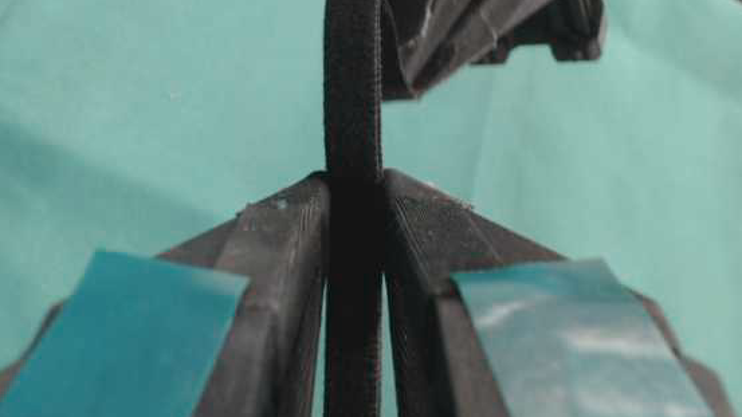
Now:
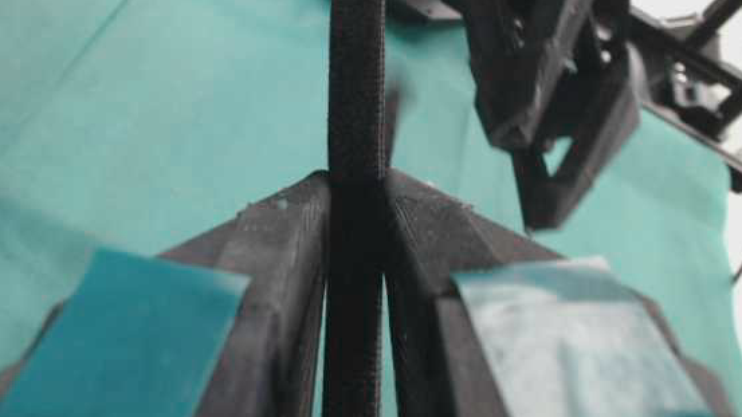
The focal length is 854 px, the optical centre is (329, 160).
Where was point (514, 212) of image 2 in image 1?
[555, 109]
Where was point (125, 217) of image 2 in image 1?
[113, 131]
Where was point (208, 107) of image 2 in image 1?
out of view
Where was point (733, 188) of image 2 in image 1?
out of view
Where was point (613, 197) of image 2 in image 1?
[668, 88]
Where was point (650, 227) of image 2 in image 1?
[706, 121]
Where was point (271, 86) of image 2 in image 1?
out of view
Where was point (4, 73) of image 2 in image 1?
out of view
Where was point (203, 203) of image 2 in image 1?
[203, 110]
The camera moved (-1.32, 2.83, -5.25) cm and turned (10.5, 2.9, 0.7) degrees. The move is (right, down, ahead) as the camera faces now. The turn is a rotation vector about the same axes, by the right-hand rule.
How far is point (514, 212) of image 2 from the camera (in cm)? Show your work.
Match in image 1: (555, 109)
Lens distortion: small
Corrected for the turn = (555, 109) rotated by (-10.5, -2.9, -0.7) degrees = (511, 263)
Shift in y = 263 − 212 = 51 px
Pixels from centre = 263 − 160 = 103 px
Depth = (focal length × move down − pixels from centre × move ahead) ÷ shift = (854 × 2.83 − 103 × (-5.25)) ÷ 51 = (2416.82 − (-540.75)) ÷ 51 = 2957.57 ÷ 51 = 58.0 cm
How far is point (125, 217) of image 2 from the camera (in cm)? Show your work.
Match in image 1: (113, 131)
Lens distortion: small
Corrected for the turn = (113, 131) rotated by (-10.5, -2.9, -0.7) degrees = (64, 292)
Shift in y = 292 − 217 = 75 px
Pixels from centre = 292 − 160 = 132 px
Depth = (focal length × move down − pixels from centre × move ahead) ÷ shift = (854 × 2.83 − 132 × (-5.25)) ÷ 75 = (2416.82 − (-693)) ÷ 75 = 3109.82 ÷ 75 = 41.5 cm
